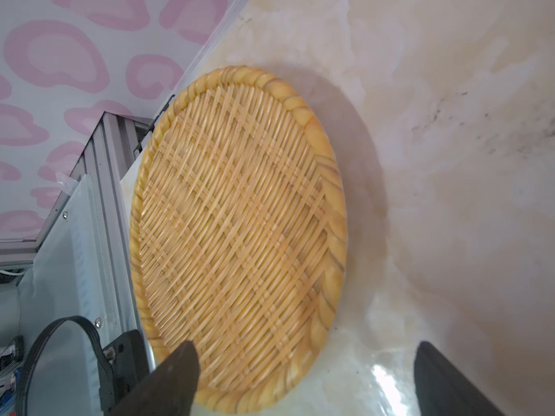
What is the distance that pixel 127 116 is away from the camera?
0.329 m

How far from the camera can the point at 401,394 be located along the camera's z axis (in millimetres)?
106

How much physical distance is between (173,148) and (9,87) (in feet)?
0.622

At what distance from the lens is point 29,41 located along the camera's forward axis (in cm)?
24.0

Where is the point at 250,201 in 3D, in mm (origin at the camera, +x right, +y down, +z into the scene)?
(-15, -3, 157)

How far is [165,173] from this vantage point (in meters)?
0.207

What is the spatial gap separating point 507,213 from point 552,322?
0.035m

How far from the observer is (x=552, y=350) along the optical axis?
0.077m

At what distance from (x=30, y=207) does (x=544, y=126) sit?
0.538 meters

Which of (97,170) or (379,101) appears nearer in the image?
(379,101)

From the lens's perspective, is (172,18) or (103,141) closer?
(172,18)

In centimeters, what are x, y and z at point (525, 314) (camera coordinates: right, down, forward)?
(8.3, 3.4, 8.2)

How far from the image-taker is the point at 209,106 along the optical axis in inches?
6.83

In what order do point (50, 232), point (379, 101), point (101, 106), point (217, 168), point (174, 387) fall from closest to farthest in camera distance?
point (174, 387) < point (379, 101) < point (217, 168) < point (101, 106) < point (50, 232)

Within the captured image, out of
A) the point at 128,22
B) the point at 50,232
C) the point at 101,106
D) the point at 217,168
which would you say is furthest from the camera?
the point at 50,232

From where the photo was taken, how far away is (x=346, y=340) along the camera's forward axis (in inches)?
4.83

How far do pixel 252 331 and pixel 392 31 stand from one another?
0.156m

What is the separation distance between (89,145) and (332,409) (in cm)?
37.0

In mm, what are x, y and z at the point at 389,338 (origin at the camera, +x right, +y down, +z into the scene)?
(48, 52, 110)

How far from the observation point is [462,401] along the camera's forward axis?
0.061m

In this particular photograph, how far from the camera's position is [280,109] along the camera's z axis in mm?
134

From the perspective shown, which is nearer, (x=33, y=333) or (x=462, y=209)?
(x=462, y=209)

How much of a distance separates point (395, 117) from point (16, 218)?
0.514 m
